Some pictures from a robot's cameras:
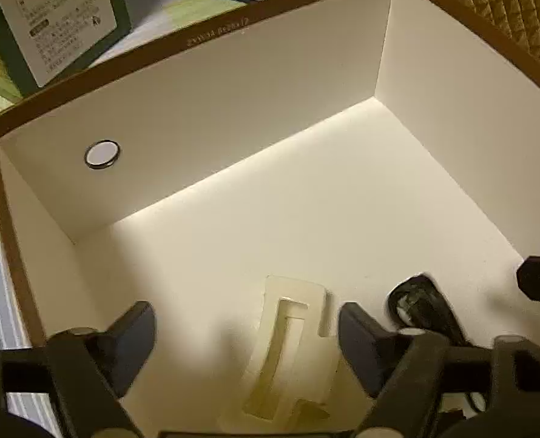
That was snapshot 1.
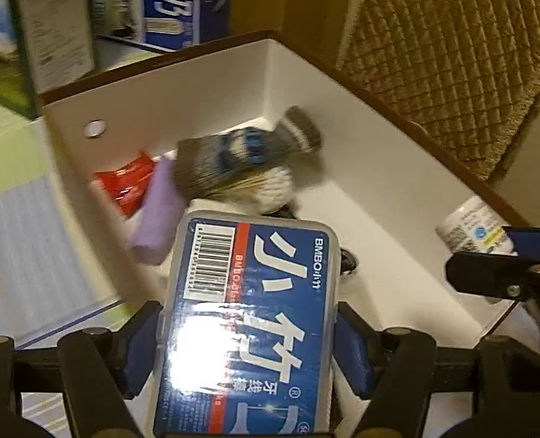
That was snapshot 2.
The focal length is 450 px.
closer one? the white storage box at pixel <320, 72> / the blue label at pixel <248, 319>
blue label
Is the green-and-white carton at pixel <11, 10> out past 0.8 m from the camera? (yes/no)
No
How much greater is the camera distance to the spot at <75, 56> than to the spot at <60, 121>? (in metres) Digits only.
0.137
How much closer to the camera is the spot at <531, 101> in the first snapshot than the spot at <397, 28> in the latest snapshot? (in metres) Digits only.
0.605
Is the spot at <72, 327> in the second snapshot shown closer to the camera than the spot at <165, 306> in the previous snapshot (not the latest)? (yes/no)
No
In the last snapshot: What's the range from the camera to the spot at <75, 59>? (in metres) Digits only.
0.486
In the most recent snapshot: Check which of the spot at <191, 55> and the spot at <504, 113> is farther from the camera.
spot at <504, 113>
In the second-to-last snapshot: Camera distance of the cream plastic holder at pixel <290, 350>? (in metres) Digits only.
0.212
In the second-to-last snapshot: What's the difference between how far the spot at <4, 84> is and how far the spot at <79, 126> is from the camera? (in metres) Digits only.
0.107
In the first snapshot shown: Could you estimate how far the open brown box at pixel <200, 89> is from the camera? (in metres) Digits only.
0.227
